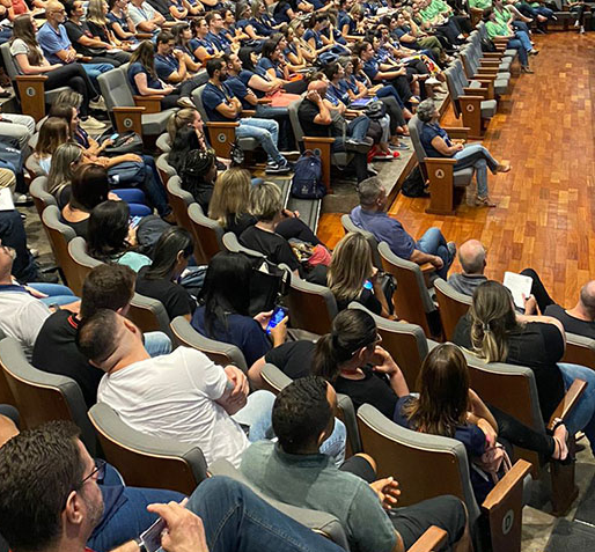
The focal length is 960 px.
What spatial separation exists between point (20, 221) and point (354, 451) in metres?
1.69

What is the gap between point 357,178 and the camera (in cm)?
589

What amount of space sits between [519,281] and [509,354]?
0.87 meters

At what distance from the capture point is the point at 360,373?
242cm

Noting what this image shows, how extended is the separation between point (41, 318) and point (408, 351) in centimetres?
105

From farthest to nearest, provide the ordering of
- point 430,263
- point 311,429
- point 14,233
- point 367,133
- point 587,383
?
point 367,133 → point 430,263 → point 14,233 → point 587,383 → point 311,429

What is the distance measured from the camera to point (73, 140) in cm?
457

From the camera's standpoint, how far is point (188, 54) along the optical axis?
6.60m

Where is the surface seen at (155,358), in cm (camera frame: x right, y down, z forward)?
(-32, 18, 219)

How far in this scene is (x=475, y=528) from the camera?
2.19 metres

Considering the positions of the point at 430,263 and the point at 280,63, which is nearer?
the point at 430,263

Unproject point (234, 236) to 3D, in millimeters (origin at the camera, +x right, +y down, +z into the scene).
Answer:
(-222, -140, 3412)

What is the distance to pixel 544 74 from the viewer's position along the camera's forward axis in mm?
10432

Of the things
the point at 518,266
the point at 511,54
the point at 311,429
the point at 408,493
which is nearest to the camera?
the point at 311,429

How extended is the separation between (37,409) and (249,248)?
4.54 ft

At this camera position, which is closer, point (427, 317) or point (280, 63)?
point (427, 317)

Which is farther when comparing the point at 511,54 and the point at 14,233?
the point at 511,54

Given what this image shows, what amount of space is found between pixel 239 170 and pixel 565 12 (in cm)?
1140

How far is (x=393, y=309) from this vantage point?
3.51 meters

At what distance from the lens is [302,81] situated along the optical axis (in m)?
6.82

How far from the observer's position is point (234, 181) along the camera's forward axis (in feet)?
12.1

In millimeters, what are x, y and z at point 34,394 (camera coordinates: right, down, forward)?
(-577, 258, 2170)

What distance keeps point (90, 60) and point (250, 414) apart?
177 inches
